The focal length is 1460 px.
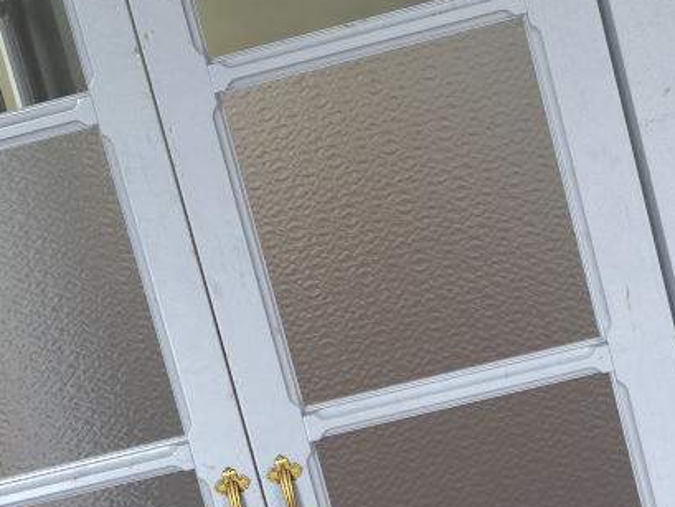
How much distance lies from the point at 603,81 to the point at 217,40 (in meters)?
0.44

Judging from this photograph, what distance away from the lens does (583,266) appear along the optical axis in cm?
175

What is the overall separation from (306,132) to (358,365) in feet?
0.94

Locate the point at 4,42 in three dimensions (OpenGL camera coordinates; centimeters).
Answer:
(-38, 24, -165)

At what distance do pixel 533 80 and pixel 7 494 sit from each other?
0.79m

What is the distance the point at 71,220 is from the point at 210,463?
0.33 m

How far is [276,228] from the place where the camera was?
1723 millimetres

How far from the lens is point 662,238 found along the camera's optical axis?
173cm

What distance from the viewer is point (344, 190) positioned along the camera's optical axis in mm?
1714

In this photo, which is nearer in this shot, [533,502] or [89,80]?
[89,80]

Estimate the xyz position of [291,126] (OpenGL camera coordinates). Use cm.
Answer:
(-5, 15, -169)

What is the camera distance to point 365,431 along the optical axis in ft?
5.89

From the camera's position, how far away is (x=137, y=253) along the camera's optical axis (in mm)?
1718

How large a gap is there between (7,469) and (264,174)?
0.48 metres

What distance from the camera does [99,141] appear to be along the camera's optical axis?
1686 mm

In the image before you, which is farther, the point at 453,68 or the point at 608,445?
the point at 608,445

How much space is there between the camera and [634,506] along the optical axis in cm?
183

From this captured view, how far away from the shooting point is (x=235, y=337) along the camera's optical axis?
1739mm

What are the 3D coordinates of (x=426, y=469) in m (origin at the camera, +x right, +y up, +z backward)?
(0.10, -0.25, -1.81)

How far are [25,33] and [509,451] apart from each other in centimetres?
75
